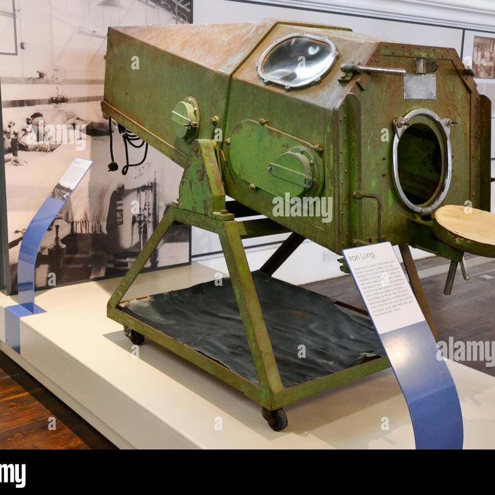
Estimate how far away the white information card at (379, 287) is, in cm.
229.1
